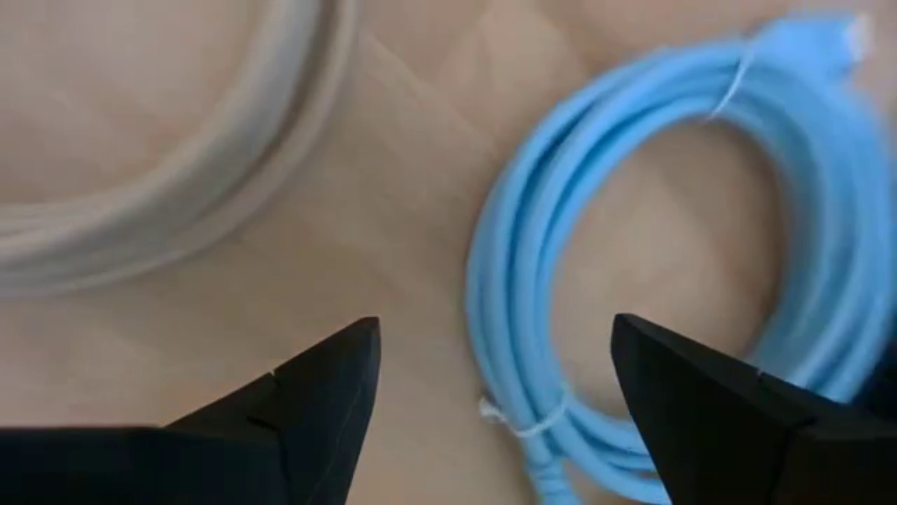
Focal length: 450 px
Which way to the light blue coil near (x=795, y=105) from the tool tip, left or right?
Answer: right
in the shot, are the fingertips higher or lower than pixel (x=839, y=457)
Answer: higher
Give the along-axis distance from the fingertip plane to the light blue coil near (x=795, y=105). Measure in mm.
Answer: 45 mm
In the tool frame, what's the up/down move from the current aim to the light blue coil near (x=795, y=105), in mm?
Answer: up: 50 mm
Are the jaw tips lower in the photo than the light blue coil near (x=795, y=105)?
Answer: yes
